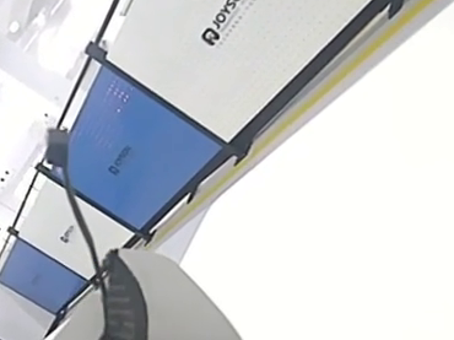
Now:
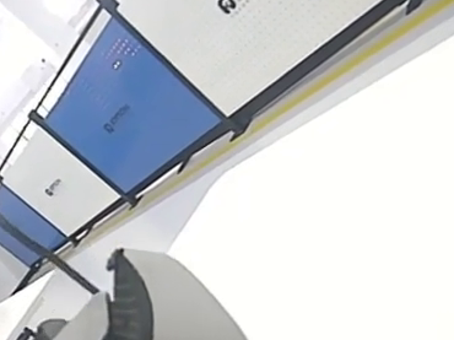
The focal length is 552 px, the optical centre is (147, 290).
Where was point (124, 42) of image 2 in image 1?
[117, 86]
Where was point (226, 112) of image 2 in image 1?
[226, 138]
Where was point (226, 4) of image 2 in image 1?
[210, 36]
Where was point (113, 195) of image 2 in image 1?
[127, 234]
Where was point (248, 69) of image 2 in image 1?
[240, 94]
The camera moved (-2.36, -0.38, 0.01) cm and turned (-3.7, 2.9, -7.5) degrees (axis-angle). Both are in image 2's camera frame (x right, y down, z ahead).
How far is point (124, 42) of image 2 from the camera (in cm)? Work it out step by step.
Same point in image 1: (117, 86)
Lens distortion: small
With the camera's turn undone = (117, 86) rotated by (3.7, -2.9, 7.5) degrees = (118, 40)
Parallax in x = 118 - 124 = -6 px, too small to triangulate
Depth by eye ≈ 261.1 cm
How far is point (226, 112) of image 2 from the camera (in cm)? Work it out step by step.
Same point in image 1: (226, 138)
Lens distortion: small
With the camera's turn undone = (226, 138) rotated by (3.7, -2.9, 7.5) degrees = (221, 110)
Parallax in x = 221 - 226 = -5 px, too small to triangulate
Depth by eye ≈ 263.9 cm
